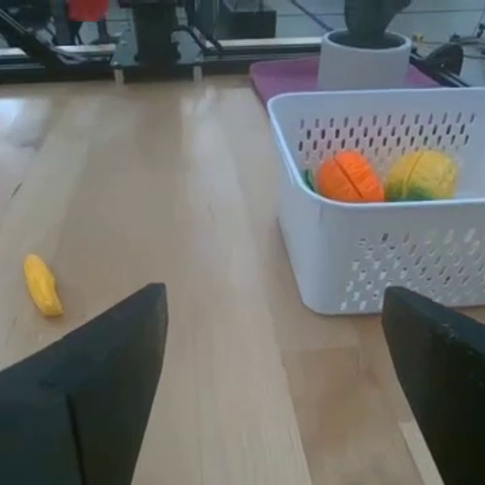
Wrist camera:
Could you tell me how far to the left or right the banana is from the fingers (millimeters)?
left 133
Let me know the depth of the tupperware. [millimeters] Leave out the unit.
215
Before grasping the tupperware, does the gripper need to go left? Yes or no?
No.
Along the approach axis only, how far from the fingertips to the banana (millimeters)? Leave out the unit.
148
